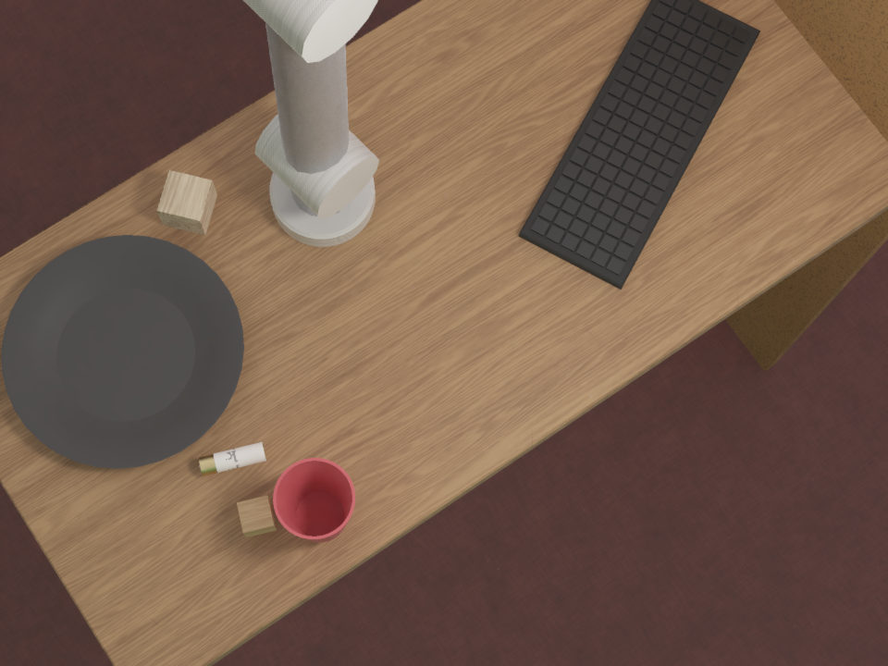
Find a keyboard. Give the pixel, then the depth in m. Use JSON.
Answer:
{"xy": [639, 137], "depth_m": 1.802}

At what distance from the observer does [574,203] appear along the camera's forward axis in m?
1.78

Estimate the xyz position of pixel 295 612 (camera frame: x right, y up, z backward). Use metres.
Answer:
(-0.236, -0.446, -2.518)

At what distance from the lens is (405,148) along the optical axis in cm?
181.1

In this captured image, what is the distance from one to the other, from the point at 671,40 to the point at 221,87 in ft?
3.71

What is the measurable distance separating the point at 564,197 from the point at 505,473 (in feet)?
2.92

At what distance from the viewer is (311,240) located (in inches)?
69.05

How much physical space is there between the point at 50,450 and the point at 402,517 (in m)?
0.39

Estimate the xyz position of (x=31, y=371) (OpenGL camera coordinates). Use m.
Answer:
(-0.448, -0.042, -1.720)

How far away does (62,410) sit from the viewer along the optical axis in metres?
1.71

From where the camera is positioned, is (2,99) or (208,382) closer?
(208,382)

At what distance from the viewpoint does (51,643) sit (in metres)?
2.50

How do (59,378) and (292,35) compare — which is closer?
(292,35)

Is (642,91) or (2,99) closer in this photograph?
(642,91)

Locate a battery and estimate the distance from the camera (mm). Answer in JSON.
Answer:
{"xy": [232, 459], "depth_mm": 1690}

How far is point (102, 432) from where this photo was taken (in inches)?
67.22

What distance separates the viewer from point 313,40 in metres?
1.29

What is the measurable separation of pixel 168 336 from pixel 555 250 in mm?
439

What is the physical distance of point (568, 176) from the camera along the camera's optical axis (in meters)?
1.79
